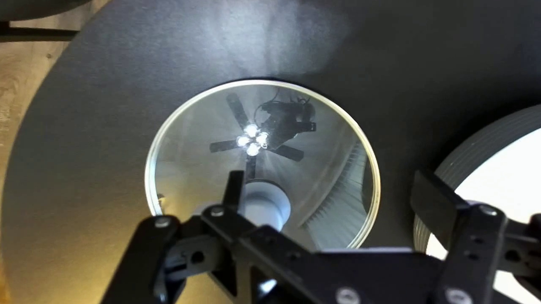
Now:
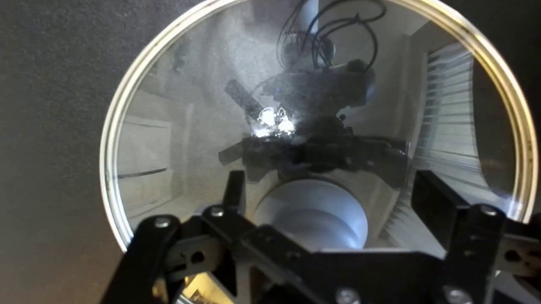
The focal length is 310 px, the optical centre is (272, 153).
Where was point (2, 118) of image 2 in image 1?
[97, 97]
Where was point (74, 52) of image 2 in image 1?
[159, 78]
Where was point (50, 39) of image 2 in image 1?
[148, 67]
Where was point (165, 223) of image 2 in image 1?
on the gripper
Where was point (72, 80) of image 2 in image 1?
[152, 91]
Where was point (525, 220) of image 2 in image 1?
[367, 232]
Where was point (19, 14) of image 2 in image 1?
[135, 49]
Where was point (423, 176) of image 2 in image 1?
on the gripper
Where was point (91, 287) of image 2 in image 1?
[110, 212]
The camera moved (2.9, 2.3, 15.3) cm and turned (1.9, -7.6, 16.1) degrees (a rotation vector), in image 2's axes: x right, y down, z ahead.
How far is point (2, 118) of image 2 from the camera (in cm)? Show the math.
Match in image 1: (97, 97)
Lens distortion: small
Corrected for the turn = (97, 97) rotated by (-1.9, 7.6, -16.1) degrees = (141, 152)
Disparity in x = 141 - 2 = 139 px
Pixels from centre = 141 - 272 = -131 px
Depth = (focal length * move right - pixels from centre * move ahead) / disparity = (310 * 2.9 - (-131) * 15.3) / 139 = (899 - (-2004.3)) / 139 = 2903.3 / 139 = 20.9 cm
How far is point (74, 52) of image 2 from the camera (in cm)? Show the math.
Match in image 1: (159, 78)
Lens distortion: small
Corrected for the turn = (159, 78) rotated by (-1.9, 7.6, -16.1) degrees = (190, 119)
Disparity in x = 190 - 74 = 116 px
Pixels from centre = 190 - 272 = -82 px
Depth = (focal length * move right - pixels from centre * move ahead) / disparity = (310 * 2.9 - (-82) * 15.3) / 116 = (899 - (-1254.6)) / 116 = 2153.6 / 116 = 18.6 cm
